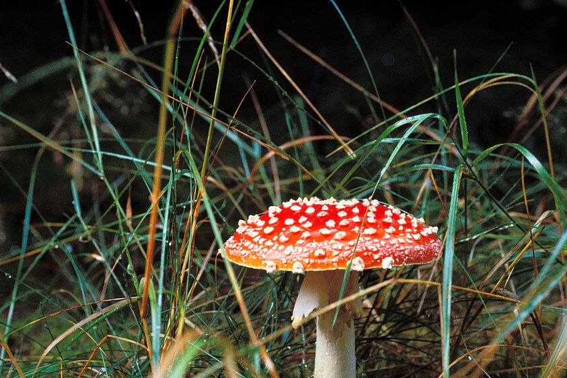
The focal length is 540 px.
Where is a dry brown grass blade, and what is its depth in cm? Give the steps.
Position in the image: (299, 92)
Opposite edges: (246, 24), (352, 154)
Size in pixels = √((352 − 246)² + (154 − 24)²) = 168 px
Real size ≈ 10.2 cm
Distance from the camera = focal length × real size ÷ size in pixels = 540 × 10.2 ÷ 168 = 32.8 cm
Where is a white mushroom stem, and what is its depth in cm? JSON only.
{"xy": [332, 346], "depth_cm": 31.0}
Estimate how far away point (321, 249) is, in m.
0.255
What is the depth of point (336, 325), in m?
0.312
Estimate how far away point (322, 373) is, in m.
0.315
